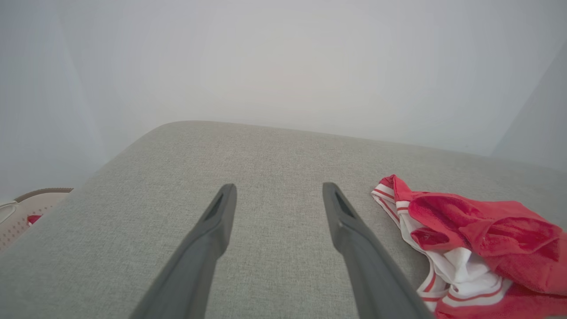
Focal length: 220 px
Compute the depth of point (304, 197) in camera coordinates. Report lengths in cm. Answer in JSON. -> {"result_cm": 29.2}
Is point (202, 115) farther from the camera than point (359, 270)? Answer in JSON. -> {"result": true}
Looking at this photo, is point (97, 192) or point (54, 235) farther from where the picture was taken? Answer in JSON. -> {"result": "point (97, 192)"}
